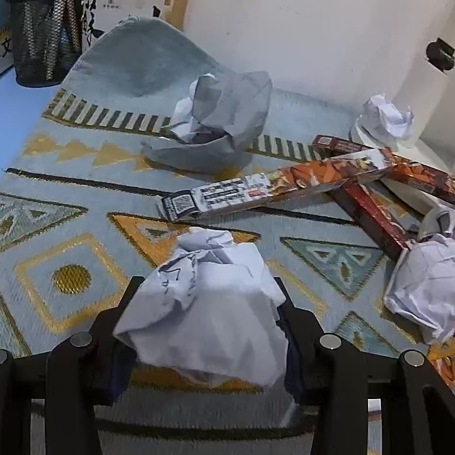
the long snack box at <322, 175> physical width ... 1.8 centimeters
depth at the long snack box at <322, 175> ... 17.2 centimeters
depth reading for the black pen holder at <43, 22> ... 18.8 centimeters
